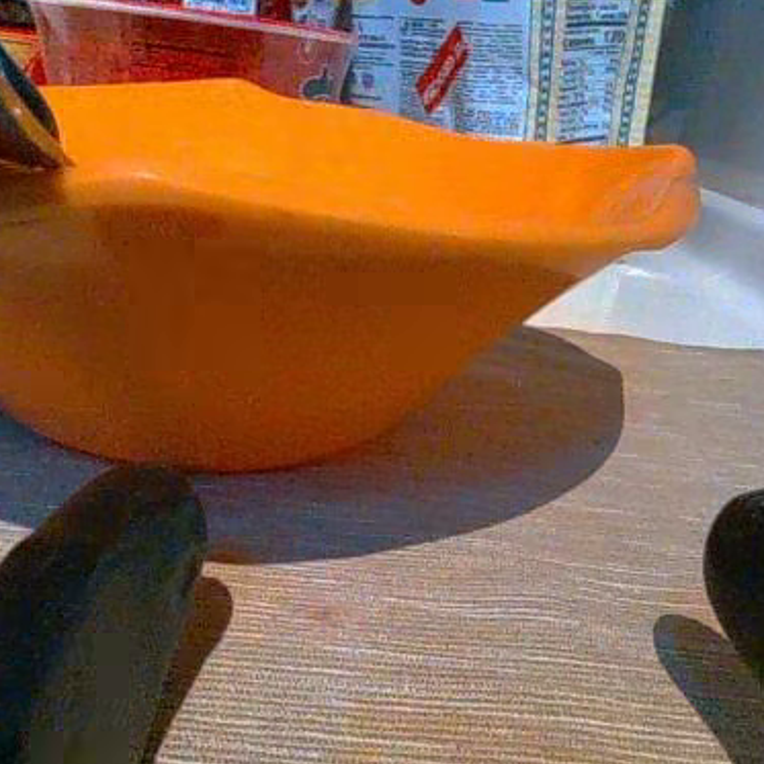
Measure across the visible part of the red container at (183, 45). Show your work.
True size ≈ 12.2 cm
Endpoints: (39, 36), (352, 56)
Size in the image = √((352 − 39)² + (56 − 36)²) = 314 px
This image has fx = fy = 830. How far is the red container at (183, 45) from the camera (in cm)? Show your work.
Distance from the camera = focal length × true size ÷ size in the image = 830 × 12.2 ÷ 314 = 32.2 cm
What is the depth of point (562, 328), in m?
0.280
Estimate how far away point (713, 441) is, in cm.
20.6
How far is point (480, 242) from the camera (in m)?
0.094
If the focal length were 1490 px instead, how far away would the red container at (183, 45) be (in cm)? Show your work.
Distance from the camera = focal length × true size ÷ size in the image = 1490 × 12.2 ÷ 314 = 57.9 cm
